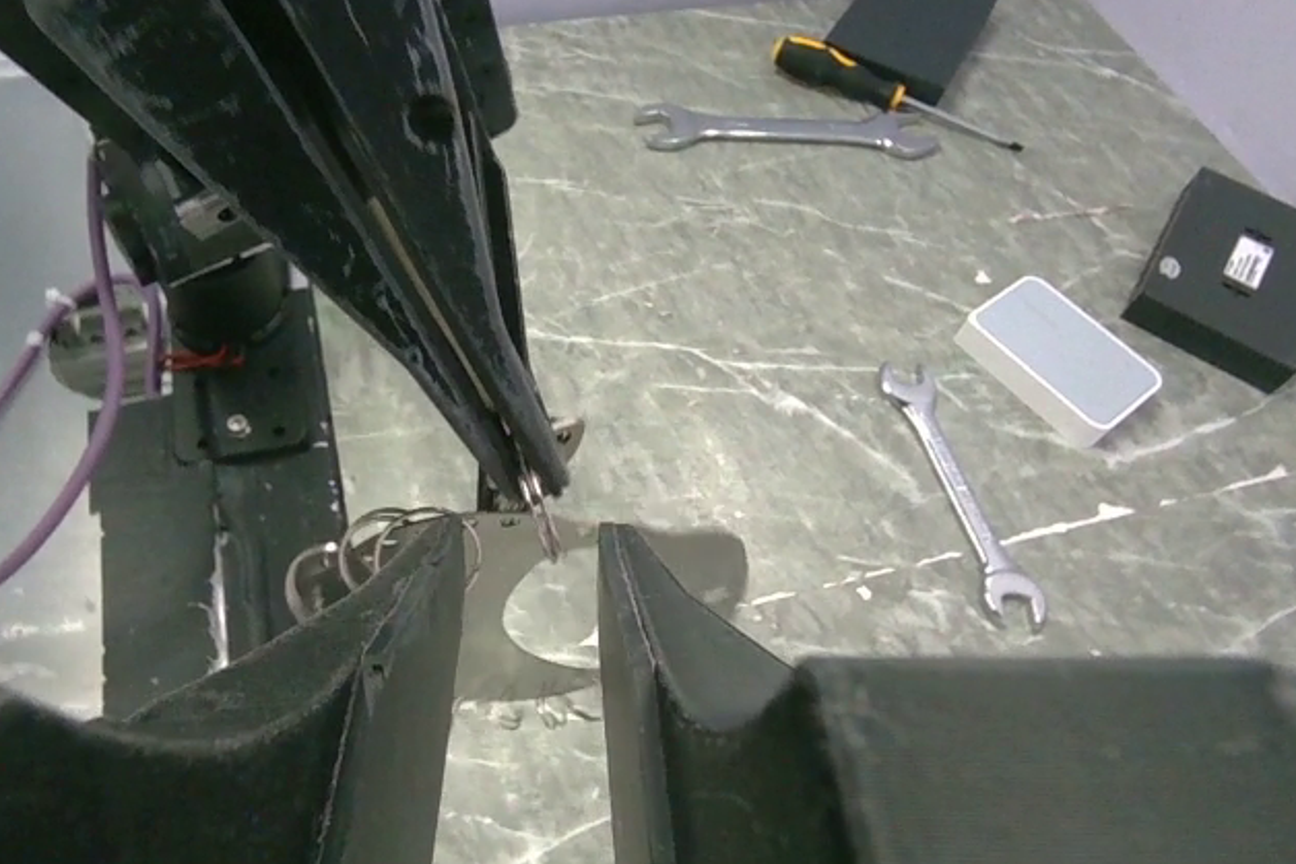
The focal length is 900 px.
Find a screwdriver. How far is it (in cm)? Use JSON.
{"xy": [810, 60], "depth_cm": 68.0}
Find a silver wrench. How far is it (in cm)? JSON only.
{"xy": [913, 392], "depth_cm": 53.9}
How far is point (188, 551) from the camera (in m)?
0.450
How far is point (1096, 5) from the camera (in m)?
0.793
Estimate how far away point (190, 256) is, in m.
0.423
